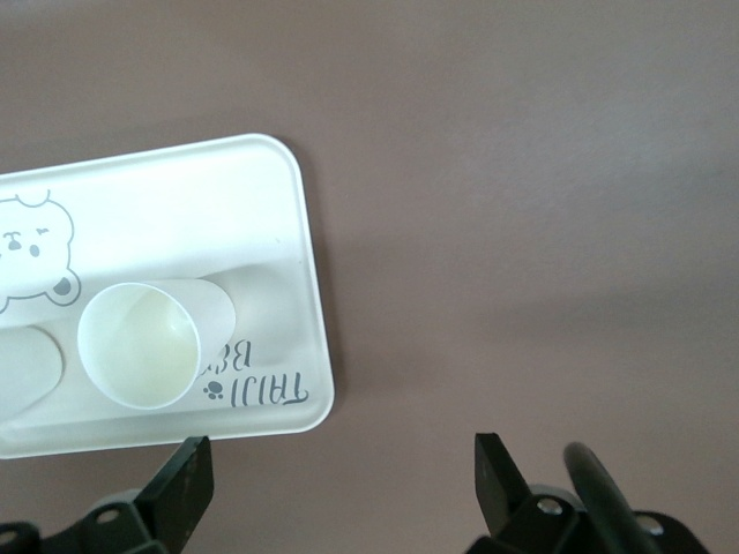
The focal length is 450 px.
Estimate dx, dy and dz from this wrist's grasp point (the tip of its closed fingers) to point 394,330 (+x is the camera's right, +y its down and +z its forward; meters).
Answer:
(0.027, -0.021, 0.169)

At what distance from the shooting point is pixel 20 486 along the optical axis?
37.7 centimetres

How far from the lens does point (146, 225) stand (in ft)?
1.095

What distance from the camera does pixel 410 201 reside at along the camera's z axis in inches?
12.56

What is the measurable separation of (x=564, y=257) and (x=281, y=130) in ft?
0.725

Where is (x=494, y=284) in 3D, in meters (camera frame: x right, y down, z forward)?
(0.088, 0.004, 0.322)

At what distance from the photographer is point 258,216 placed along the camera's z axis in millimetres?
326

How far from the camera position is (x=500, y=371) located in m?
0.331

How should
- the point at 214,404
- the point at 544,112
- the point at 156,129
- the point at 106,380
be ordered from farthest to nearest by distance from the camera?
the point at 214,404, the point at 156,129, the point at 544,112, the point at 106,380

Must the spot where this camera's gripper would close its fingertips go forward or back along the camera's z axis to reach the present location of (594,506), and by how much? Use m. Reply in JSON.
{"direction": "back", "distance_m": 0.064}

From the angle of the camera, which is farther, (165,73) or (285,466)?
(285,466)

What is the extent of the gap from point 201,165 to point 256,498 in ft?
0.870

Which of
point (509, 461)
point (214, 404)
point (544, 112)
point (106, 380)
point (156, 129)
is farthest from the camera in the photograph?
point (214, 404)

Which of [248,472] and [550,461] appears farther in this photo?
[248,472]

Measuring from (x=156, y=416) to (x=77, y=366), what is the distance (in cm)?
7.5

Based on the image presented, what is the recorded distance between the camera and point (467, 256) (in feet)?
1.054

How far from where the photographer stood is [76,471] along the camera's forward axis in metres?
0.371

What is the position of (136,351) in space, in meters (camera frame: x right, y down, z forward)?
(-0.158, 0.049, 0.298)

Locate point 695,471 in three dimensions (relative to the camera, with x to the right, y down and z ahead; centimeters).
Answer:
(24.0, 14.3, 32.9)

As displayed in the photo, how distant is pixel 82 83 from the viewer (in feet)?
1.066

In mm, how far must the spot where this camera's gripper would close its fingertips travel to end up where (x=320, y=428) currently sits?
196

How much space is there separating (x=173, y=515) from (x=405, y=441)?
0.806 feet

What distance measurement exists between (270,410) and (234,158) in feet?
0.628

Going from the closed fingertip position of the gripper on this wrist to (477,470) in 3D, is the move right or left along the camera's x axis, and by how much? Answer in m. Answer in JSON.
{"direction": "right", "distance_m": 0.045}

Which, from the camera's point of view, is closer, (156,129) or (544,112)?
(544,112)

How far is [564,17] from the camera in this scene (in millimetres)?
294

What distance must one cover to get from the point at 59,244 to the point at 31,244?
0.023 metres
